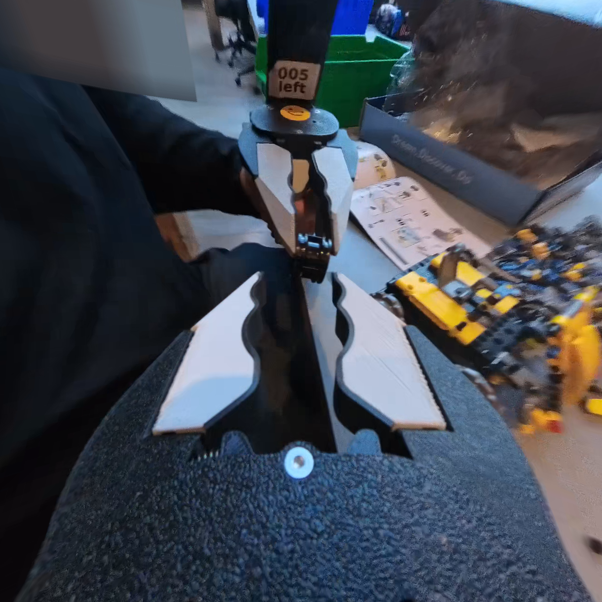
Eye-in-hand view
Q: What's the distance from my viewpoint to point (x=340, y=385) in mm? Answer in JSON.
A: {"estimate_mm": 73}
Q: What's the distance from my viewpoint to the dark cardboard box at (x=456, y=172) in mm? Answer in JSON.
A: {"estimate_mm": 362}
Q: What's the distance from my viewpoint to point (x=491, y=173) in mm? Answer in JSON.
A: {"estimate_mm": 327}
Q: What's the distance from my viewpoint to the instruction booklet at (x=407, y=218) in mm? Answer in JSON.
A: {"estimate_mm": 332}
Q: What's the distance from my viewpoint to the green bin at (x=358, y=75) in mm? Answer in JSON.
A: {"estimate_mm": 442}
